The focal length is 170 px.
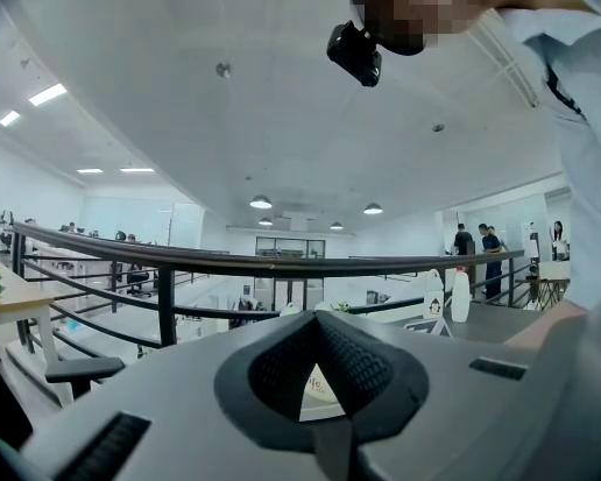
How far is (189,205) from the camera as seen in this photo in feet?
15.772

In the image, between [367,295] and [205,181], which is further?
[367,295]

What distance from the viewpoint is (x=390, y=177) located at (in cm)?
472.3

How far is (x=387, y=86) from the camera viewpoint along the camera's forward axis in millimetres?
1938

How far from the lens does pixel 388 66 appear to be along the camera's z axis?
1.598 meters

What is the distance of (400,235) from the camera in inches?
194.53

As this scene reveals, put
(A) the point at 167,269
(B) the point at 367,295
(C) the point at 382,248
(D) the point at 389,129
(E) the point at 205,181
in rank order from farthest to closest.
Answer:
(B) the point at 367,295
(C) the point at 382,248
(E) the point at 205,181
(D) the point at 389,129
(A) the point at 167,269

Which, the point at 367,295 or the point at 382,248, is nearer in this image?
the point at 382,248

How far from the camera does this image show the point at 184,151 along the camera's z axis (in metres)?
2.742

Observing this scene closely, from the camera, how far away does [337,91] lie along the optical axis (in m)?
2.219

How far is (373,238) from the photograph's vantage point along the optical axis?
5773 millimetres

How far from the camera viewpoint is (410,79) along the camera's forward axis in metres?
1.694

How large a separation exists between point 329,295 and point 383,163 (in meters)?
6.099

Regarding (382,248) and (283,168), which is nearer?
(283,168)

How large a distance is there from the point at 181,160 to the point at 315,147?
283.3cm

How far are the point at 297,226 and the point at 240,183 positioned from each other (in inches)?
100.25

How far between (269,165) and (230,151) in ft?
3.705

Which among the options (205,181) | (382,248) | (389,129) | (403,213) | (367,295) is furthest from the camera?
(367,295)

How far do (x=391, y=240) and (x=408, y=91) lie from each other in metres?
4.233

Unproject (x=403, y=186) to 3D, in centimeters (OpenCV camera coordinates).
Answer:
(305.1, -157.3, 452.4)

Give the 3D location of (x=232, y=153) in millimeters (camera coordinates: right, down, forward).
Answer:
(-1762, -2160, 4020)

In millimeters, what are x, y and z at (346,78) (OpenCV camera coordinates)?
(632, -2432, 1950)

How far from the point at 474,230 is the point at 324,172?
4.830 meters
